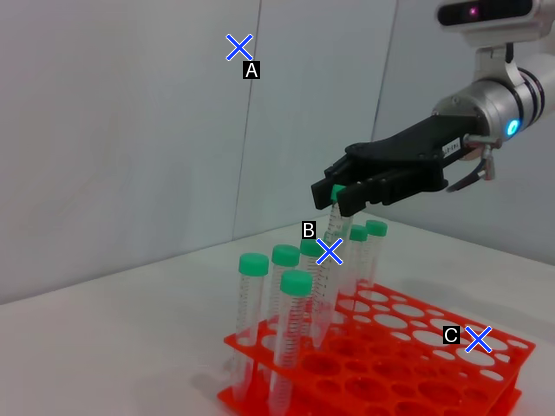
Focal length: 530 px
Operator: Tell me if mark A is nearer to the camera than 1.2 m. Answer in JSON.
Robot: {"result": true}
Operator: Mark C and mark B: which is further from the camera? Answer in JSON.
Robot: {"result": "mark C"}
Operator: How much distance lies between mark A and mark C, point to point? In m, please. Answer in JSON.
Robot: {"result_m": 0.43}
